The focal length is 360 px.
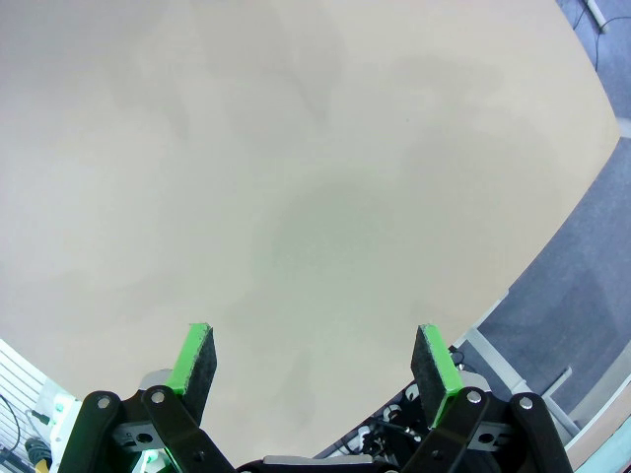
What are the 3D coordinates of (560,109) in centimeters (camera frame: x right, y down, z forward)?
(22.7, -12.7, 26.0)

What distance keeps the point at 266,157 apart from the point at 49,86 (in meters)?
0.18

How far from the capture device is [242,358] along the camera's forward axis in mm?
288

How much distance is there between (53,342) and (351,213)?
0.29 m

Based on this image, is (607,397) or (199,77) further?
(607,397)

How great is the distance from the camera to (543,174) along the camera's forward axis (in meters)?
0.28

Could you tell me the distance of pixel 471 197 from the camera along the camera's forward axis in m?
0.27

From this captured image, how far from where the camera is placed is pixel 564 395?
1816mm

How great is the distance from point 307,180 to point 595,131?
0.30 m

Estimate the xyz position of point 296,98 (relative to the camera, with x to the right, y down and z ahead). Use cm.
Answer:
(-1.4, -10.1, 22.8)

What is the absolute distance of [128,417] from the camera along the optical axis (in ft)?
0.27

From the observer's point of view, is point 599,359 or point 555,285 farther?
point 599,359

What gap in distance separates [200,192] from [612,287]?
7.378ft

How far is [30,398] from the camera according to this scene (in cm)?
41.5

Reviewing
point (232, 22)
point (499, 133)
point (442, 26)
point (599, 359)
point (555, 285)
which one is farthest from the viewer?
point (599, 359)

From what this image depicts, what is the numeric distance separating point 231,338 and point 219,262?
0.221 feet

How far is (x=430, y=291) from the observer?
297mm

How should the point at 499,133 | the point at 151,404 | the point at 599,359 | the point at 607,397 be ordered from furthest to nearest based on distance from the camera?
the point at 607,397
the point at 599,359
the point at 499,133
the point at 151,404

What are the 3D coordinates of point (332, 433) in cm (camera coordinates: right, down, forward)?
(1.6, 19.6, 33.7)

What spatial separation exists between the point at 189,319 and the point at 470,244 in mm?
243

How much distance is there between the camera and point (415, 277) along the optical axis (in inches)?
11.39

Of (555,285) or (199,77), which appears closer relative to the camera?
(199,77)

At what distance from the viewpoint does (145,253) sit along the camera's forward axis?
0.25m
